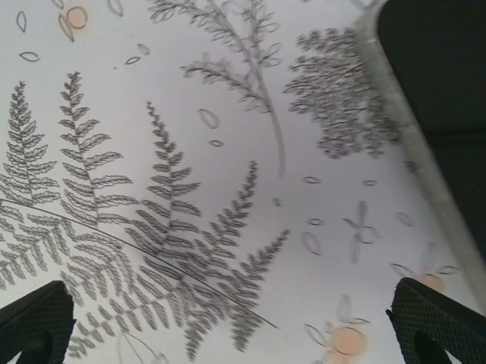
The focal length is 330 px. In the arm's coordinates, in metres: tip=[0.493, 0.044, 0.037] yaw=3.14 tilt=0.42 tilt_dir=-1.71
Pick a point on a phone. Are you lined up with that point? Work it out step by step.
Phone: pixel (454, 53)
Where the gripper would land: (232, 274)
Gap right in the picture ≈ 0.076 m
Gap up in the picture ≈ 0.076 m
Picture right, in the arm's axes = (cos(yaw), sin(yaw)) = (cos(3.14), sin(3.14)) = (-1.000, 0.002)
Picture up, in the arm's axes = (-sin(yaw), cos(yaw)) = (-0.002, -1.000)
Move = gap right × picture right + gap up × picture up = 0.076 × (-1.000, 0.002) + 0.076 × (-0.002, -1.000) = (-0.076, -0.076) m
Goal = tip + move = (0.493, 0.044) + (-0.076, -0.076) = (0.417, -0.032) m
Distance to move = √((-0.076)² + (-0.076)²) = 0.107 m
Lined up (within 0.02 m)? 0.107 ≥ 0.02, so no
